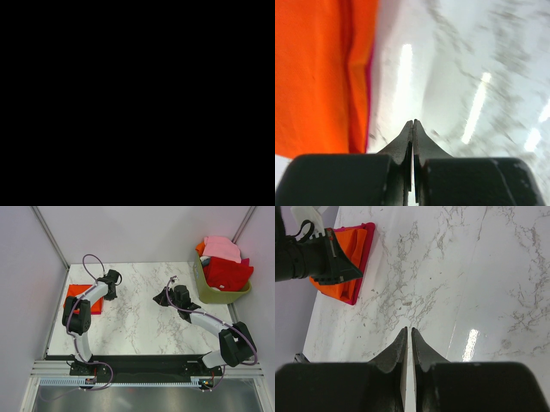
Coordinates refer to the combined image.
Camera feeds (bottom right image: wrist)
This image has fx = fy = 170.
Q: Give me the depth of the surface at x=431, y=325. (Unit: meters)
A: about 0.308 m
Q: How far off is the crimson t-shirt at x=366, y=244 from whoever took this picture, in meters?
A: about 0.452 m
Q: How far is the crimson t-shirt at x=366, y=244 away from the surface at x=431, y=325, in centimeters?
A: about 29.6 cm
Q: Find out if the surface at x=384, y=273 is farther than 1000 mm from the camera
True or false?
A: false
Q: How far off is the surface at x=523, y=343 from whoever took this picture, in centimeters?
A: about 21.6 cm
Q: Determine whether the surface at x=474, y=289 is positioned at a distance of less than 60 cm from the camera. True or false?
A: true
